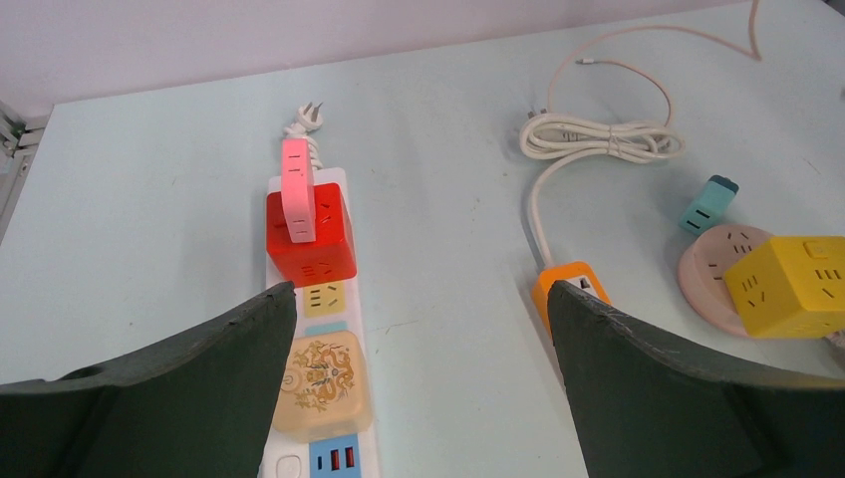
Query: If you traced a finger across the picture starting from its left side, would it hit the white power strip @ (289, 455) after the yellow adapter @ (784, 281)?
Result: no
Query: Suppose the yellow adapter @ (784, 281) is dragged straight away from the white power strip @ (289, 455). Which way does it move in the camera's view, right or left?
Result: right
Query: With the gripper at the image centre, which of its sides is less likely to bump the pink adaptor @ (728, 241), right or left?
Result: left
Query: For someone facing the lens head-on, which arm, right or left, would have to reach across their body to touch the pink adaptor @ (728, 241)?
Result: right
